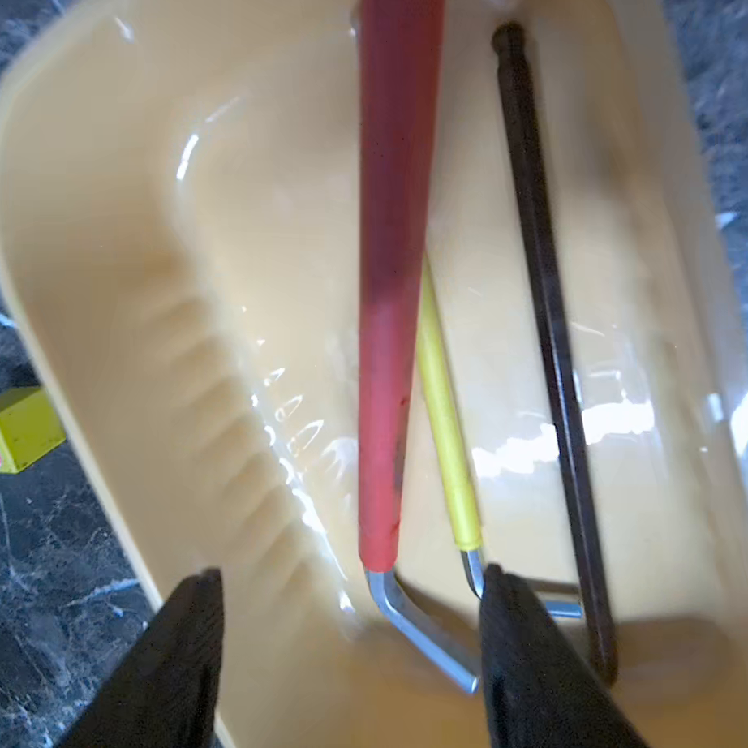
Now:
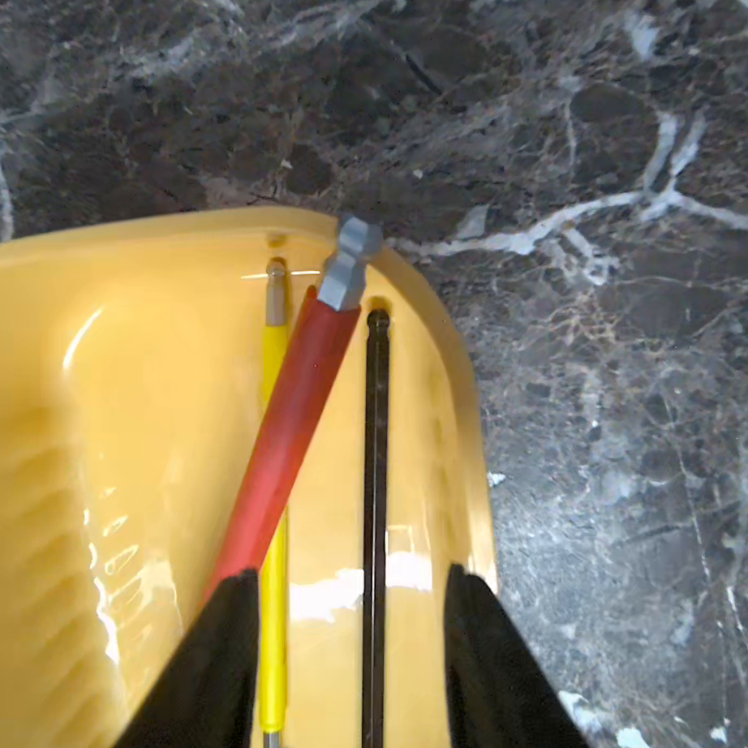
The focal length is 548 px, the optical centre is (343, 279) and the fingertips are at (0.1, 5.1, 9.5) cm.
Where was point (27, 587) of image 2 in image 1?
[193, 440]
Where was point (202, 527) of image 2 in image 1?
[359, 366]
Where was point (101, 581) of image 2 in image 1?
[272, 428]
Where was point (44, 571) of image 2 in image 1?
[209, 423]
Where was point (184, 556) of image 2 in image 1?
[346, 399]
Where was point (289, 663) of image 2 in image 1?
[477, 486]
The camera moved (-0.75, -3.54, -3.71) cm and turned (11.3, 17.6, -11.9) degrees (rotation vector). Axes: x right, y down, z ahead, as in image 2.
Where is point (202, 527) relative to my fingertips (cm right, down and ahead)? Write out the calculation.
Same point in image 1: (359, 366)
Lens distortion: small, but non-square pixels can throw off triangulation
Depth ≈ 21.2 cm
Right of the camera ≈ -5.5 cm
Down from the camera ≈ 9.0 cm
From the fingertips = (right, down, depth) − fingertips = (-5.5, 9.0, 21.2) − (0.1, 5.1, 9.5) = (-5.6, 3.9, 11.7) cm
Between the fingers? no
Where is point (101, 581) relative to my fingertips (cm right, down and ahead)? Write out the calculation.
Same point in image 1: (272, 428)
Lens distortion: small
Without the rotation = (272, 428) rotated by (-11.3, -17.6, 11.9) degrees = (25, 535)
Shift in x = 25 − 101 = -76 px
Pixels from centre = 25 − 343 = -318 px
Depth = (focal length × move right − pixels from centre × move ahead) / shift = (548 × (-0.75) − (-318) × (-3.71)) / (-76) = (-411 − 1179.78) / (-76) = -1590.78 / (-76) = 20.9 cm
Right of the camera ≈ -9.3 cm
Down from the camera ≈ 10.8 cm
From the fingertips = (right, down, depth) − fingertips = (-9.3, 10.8, 20.9) − (0.1, 5.1, 9.5) = (-9.4, 5.7, 11.4) cm
Between the fingers? no
